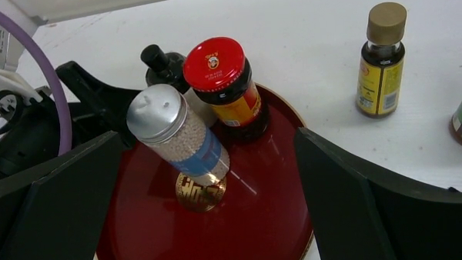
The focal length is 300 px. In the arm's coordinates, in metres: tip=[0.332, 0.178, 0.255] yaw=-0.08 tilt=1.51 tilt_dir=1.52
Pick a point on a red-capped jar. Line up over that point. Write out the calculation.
Red-capped jar: pixel (219, 83)
Going straight down, the gripper lands at: (291, 234)
Offset right in the picture ≈ -0.028 m
Offset up in the picture ≈ 0.112 m
Picture right, in the arm's axes = (cos(yaw), sin(yaw)) = (cos(-0.08), sin(-0.08)) = (0.997, -0.080)
Picture up, in the arm's axes = (-sin(yaw), cos(yaw)) = (0.080, 0.997)
Move = offset right × picture right + offset up × picture up = -0.028 × (0.997, -0.080) + 0.112 × (0.080, 0.997) = (-0.019, 0.114) m
Goal = tip + move = (0.332, 0.178) + (-0.019, 0.114) = (0.313, 0.292) m
Length of the move = √((-0.019)² + 0.114²) = 0.116 m
Lined up before moving (within 0.02 m)? 0.116 ≥ 0.02, so no
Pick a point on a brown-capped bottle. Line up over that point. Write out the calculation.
Brown-capped bottle: pixel (381, 60)
Going straight down, the gripper lands at: (291, 234)
Offset right in the picture ≈ 0.120 m
Offset up in the picture ≈ 0.119 m
Picture right, in the arm's axes = (cos(yaw), sin(yaw)) = (cos(-0.08), sin(-0.08)) = (0.997, -0.080)
Picture up, in the arm's axes = (-sin(yaw), cos(yaw)) = (0.080, 0.997)
Move = offset right × picture right + offset up × picture up = 0.120 × (0.997, -0.080) + 0.119 × (0.080, 0.997) = (0.129, 0.109) m
Goal = tip + move = (0.332, 0.178) + (0.129, 0.109) = (0.461, 0.287) m
Length of the move = √(0.129² + 0.109²) = 0.169 m
Lined up before moving (within 0.02 m)? 0.169 ≥ 0.02, so no
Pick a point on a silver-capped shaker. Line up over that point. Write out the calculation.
Silver-capped shaker: pixel (175, 133)
Going straight down, the gripper lands at: (291, 234)
Offset right in the picture ≈ -0.070 m
Offset up in the picture ≈ 0.065 m
Picture right, in the arm's axes = (cos(yaw), sin(yaw)) = (cos(-0.08), sin(-0.08)) = (0.997, -0.080)
Picture up, in the arm's axes = (-sin(yaw), cos(yaw)) = (0.080, 0.997)
Move = offset right × picture right + offset up × picture up = -0.070 × (0.997, -0.080) + 0.065 × (0.080, 0.997) = (-0.065, 0.070) m
Goal = tip + move = (0.332, 0.178) + (-0.065, 0.070) = (0.267, 0.248) m
Length of the move = √((-0.065)² + 0.070²) = 0.096 m
Lined up before moving (within 0.02 m)? 0.096 ≥ 0.02, so no
